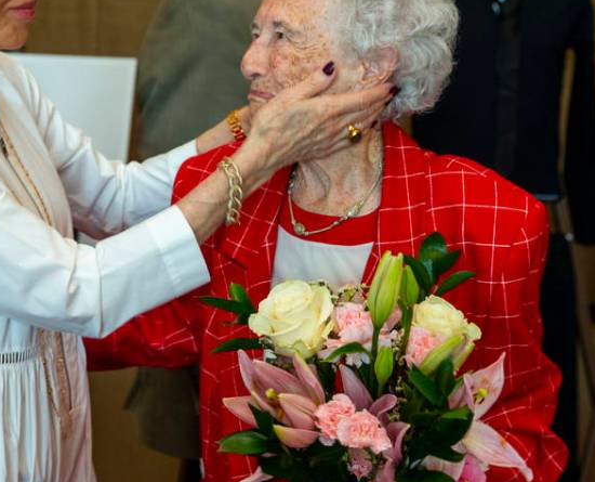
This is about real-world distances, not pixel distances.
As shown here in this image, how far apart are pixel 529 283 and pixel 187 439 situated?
1301mm

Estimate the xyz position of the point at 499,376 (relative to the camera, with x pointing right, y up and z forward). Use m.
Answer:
(0.26, -0.18, 1.73)

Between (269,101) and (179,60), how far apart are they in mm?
954

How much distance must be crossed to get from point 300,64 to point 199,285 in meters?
0.39

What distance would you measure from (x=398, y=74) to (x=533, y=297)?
0.41 m

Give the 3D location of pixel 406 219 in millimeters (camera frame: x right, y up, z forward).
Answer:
(165, 33, 2025)

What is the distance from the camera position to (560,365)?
322 cm

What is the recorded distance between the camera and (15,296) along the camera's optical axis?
1828mm

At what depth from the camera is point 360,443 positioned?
62.1 inches

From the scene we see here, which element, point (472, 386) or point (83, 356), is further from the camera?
point (83, 356)

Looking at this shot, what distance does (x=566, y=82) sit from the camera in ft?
13.6

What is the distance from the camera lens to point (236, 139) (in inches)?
91.7

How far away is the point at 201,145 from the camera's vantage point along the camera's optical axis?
2398mm

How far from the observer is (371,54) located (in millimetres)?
2086

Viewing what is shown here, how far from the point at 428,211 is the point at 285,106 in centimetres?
27

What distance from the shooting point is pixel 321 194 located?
6.96 ft

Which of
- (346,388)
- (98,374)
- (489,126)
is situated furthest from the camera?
(98,374)

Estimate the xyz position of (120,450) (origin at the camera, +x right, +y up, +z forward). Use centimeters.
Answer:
(-62, -73, 470)

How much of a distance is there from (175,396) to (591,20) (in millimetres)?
1453

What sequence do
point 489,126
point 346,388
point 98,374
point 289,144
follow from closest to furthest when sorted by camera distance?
point 346,388, point 289,144, point 489,126, point 98,374

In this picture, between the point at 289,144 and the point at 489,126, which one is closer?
the point at 289,144

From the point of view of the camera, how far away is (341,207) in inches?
83.0

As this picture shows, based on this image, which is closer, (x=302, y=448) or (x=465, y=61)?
(x=302, y=448)
